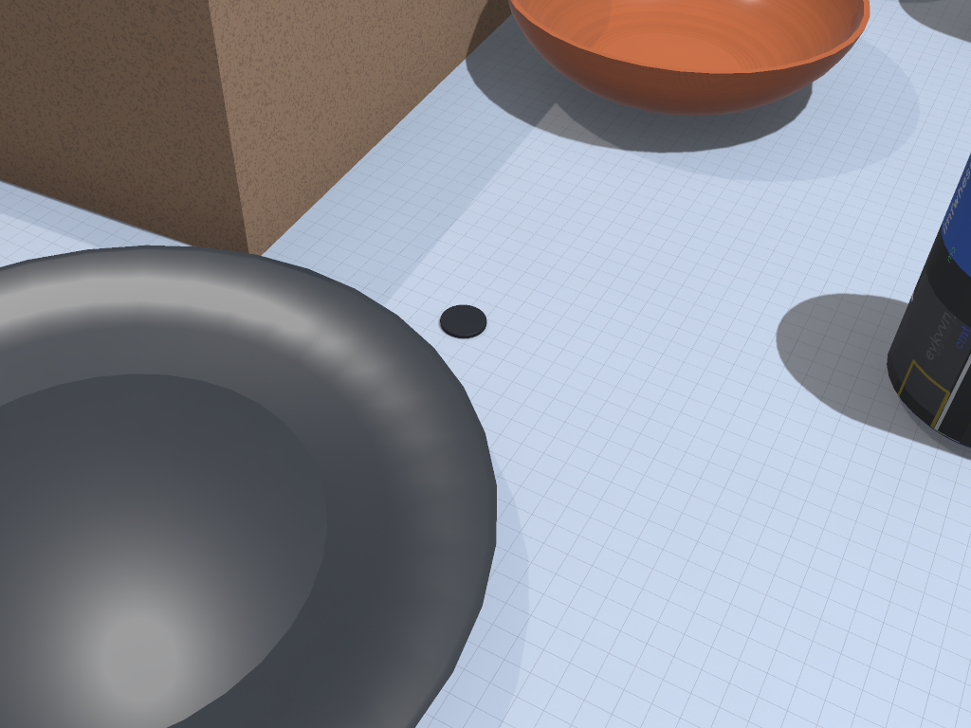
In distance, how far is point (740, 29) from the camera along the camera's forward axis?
58.9 centimetres

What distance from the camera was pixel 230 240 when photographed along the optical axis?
0.431m

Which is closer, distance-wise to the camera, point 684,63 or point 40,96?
point 40,96

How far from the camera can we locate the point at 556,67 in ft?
1.696

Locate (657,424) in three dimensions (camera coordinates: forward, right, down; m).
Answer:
(0.377, 0.063, 0.022)

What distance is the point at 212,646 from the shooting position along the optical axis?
30.2 centimetres

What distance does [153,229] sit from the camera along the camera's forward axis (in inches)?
17.70

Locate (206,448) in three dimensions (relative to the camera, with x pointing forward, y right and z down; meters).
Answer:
(0.357, -0.096, 0.029)

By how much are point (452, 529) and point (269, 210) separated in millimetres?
184

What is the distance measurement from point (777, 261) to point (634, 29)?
0.689 ft

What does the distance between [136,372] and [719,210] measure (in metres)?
0.265

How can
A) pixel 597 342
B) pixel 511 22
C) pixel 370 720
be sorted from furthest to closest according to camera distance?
1. pixel 511 22
2. pixel 597 342
3. pixel 370 720

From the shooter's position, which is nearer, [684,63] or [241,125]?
[241,125]

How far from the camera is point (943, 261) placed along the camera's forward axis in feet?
1.141

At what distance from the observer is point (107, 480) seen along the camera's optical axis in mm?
346

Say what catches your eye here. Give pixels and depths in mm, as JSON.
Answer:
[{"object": "coin", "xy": [463, 321], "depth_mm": 411}]

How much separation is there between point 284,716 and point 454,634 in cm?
5.1

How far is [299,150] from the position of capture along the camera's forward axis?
44.2 cm
